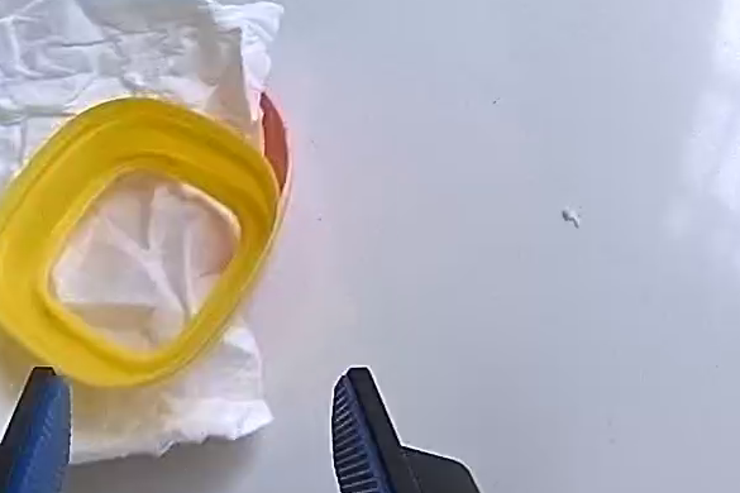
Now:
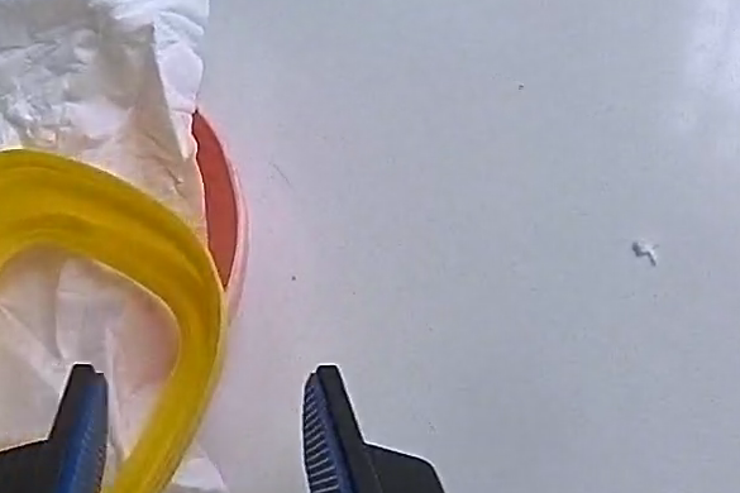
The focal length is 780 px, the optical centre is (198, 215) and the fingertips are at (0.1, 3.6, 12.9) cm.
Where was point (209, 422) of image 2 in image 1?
[253, 305]
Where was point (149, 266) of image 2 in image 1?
[224, 190]
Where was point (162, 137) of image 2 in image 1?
[238, 107]
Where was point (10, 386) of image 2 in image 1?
[106, 268]
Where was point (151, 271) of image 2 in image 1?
[224, 193]
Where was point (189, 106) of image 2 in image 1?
[259, 88]
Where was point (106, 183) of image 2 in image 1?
[202, 126]
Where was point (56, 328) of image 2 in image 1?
[147, 229]
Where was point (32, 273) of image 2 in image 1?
[131, 192]
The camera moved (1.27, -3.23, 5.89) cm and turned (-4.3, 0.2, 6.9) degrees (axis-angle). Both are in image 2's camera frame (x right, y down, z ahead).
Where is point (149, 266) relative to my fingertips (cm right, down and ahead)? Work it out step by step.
Match in image 1: (224, 190)
Lens distortion: small
Corrected for the turn = (224, 190) rotated by (4.3, -0.2, -6.9) degrees = (215, 128)
Parallax in y = 128 - 266 = -138 px
Pixels from centre = 128 - 215 = -87 px
Depth = (focal length * move down - pixels from centre * move ahead) / parallax = (780 * (-3.23) - (-87) * 5.89) / (-138) = (-2519.4 - (-512.43)) / (-138) = -2006.97 / (-138) = 14.5 cm
Right of the camera = (x - centre x) * depth / focal length = (149 - 198) * 14.5 / 780 = -0.9 cm
Down from the camera = (y - centre y) * depth / focal length = (266 - 215) * 14.5 / 780 = 0.9 cm
Offset = (right, down, depth) - fingertips = (-0.9, 0.9, 14.5) - (0.1, 3.6, 12.9) = (-1.0, -2.7, 1.6) cm
Is that point where the fingertips would close? no
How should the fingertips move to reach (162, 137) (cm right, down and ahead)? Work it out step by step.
Match in image 1: (238, 107)
Lens distortion: small
Corrected for the turn = (238, 107) rotated by (4.3, -0.2, -6.9) degrees = (219, 43)
Parallax in y = 43 - 137 = -94 px
Pixels from centre = 43 - 215 = -172 px
Depth = (focal length * move down - pixels from centre * move ahead) / parallax = (780 * (-3.23) - (-172) * 5.89) / (-94) = (-2519.4 - (-1013.08)) / (-94) = -1506.32 / (-94) = 16.0 cm
Right of the camera = (x - centre x) * depth / focal length = (162 - 198) * 16.0 / 780 = -0.7 cm
Down from the camera = (y - centre y) * depth / focal length = (137 - 215) * 16.0 / 780 = -1.6 cm
Offset = (right, down, depth) - fingertips = (-0.7, -1.6, 16.0) - (0.1, 3.6, 12.9) = (-0.8, -5.2, 3.1) cm
Is that point where the fingertips would close? no
